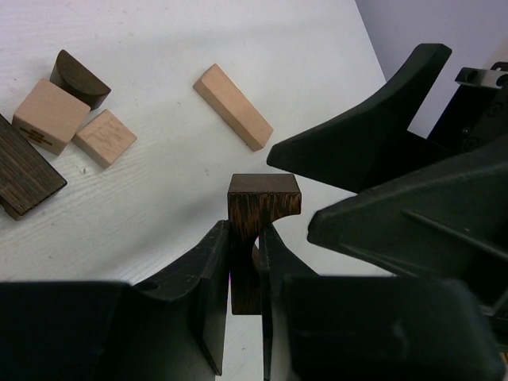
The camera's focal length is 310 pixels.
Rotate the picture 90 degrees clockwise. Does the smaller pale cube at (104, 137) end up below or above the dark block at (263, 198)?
above
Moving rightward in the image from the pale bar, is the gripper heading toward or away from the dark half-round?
away from
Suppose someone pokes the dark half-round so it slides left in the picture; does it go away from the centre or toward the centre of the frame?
away from the centre
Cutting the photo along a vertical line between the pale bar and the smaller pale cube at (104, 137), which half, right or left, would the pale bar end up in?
right
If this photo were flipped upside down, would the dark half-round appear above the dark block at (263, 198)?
no
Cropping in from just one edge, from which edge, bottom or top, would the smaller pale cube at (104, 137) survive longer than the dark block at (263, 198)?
bottom
